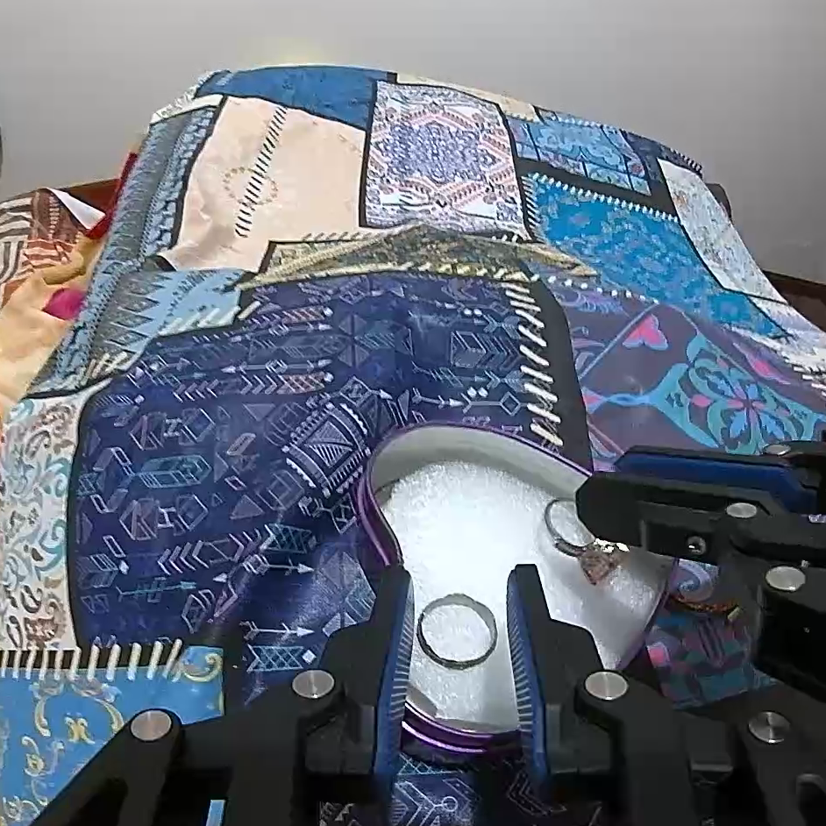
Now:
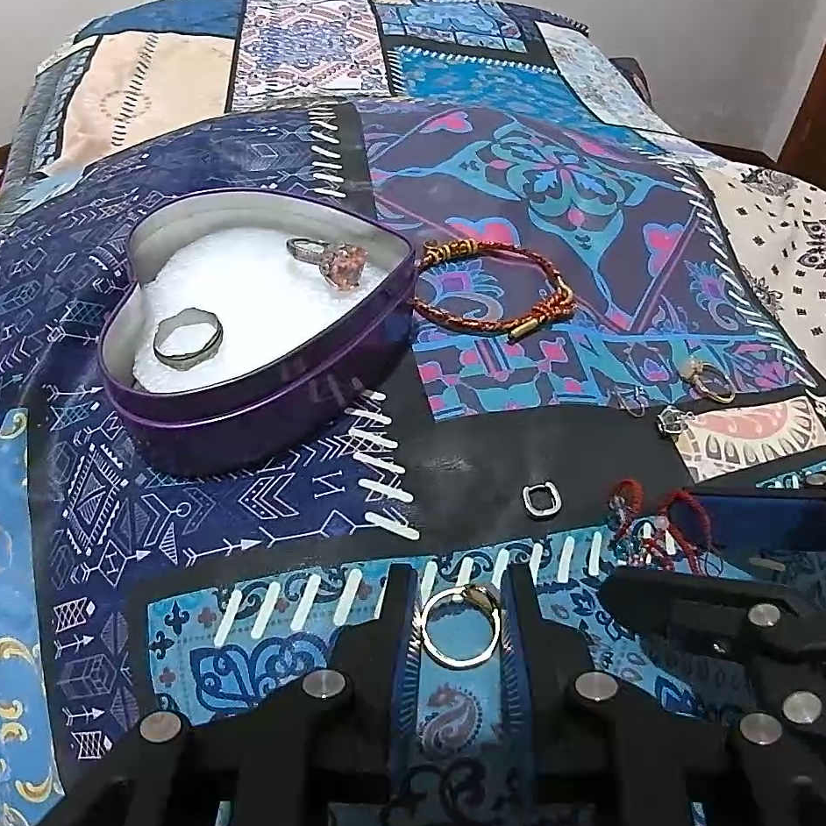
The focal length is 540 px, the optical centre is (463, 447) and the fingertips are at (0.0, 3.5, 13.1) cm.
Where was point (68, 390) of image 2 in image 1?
[268, 627]
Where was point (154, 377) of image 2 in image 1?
[428, 679]
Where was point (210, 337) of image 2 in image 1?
[488, 641]
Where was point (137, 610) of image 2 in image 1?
out of view
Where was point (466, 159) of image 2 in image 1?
[671, 390]
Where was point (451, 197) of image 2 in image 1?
[655, 433]
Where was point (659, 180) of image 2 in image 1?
[818, 412]
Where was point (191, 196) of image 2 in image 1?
[427, 421]
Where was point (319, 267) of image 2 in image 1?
[578, 560]
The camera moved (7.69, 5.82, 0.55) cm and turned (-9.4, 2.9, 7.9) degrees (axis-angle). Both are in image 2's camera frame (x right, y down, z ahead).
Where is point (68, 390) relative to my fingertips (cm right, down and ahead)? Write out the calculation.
Same point in image 1: (268, 627)
Lens distortion: too large to triangulate
Estimated depth ≈ 15.0 cm
Right of the camera ≈ -13.7 cm
Down from the camera ≈ -2.0 cm
From the fingertips = (right, down, depth) - fingertips = (-13.7, -2.0, 15.0) - (0.0, 3.5, 13.1) = (-13.7, -5.5, 1.9) cm
Would the fingertips close on that exact spot? no
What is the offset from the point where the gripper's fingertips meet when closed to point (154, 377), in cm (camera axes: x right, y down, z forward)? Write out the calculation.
Same point in image 1: (428, 679)
Lens distortion: too large to triangulate
Estimated depth ≈ 13.2 cm
Right of the camera ≈ -8.6 cm
Down from the camera ≈ -2.0 cm
From the fingertips = (right, down, depth) - fingertips = (-8.6, -2.0, 13.2) - (0.0, 3.5, 13.1) = (-8.6, -5.5, 0.1) cm
Would the fingertips close on that exact spot? no
